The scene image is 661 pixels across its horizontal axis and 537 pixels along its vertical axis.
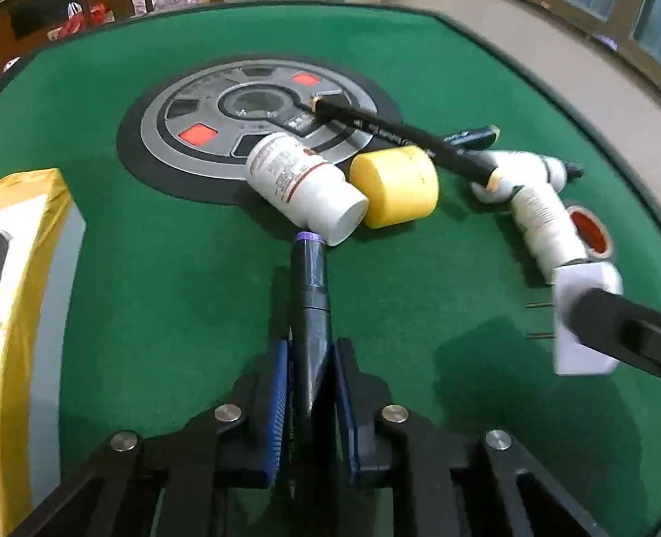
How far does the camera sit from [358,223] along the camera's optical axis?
0.555ft

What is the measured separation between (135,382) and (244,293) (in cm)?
6.6

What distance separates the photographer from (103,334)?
0.434 feet

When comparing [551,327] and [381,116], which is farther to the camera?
[381,116]

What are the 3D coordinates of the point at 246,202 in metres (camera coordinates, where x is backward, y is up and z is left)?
(-0.187, 0.038, 0.047)

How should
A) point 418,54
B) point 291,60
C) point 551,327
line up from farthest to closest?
point 418,54 > point 291,60 > point 551,327

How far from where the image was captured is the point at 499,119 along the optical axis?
0.29m

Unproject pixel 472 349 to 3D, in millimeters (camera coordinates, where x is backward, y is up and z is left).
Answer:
(-152, -39, -69)

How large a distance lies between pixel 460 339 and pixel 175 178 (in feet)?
0.62

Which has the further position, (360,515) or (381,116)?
(381,116)

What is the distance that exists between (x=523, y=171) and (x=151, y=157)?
25.1cm

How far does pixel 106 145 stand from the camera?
0.681 ft

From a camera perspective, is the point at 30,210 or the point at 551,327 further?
the point at 551,327

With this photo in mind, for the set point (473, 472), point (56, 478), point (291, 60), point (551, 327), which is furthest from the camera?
point (291, 60)

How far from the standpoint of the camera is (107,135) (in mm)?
216

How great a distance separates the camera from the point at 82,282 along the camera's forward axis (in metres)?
0.14

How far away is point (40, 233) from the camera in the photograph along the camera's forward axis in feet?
0.36

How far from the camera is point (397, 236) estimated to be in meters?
0.19

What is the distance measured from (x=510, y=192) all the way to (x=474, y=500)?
18.6 centimetres

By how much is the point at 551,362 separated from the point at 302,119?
232 mm

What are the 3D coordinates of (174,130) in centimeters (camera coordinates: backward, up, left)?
(-21.9, 10.2, 11.5)

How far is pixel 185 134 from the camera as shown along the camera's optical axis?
218 millimetres

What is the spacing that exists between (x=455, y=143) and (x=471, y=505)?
229mm
